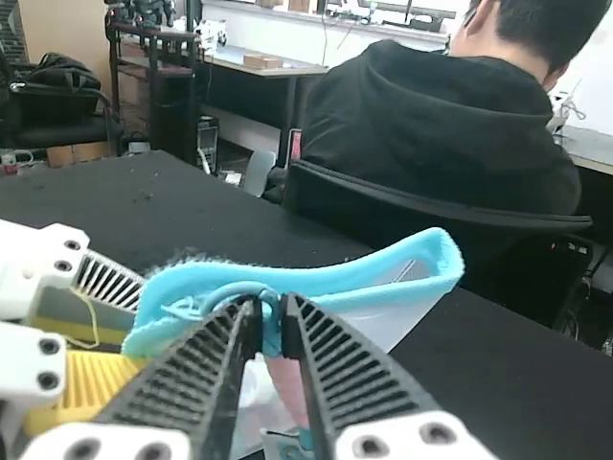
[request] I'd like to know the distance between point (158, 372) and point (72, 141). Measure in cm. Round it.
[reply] Roughly 218 cm in a straight line.
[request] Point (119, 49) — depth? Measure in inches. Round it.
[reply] Roughly 94 in.
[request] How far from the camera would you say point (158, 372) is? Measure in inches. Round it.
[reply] Around 4 in.
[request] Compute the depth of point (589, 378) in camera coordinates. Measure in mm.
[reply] Point (589, 378) sits about 388 mm away.
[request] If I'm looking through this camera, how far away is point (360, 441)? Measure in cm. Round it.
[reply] 8 cm, roughly.
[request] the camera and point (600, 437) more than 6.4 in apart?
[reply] yep
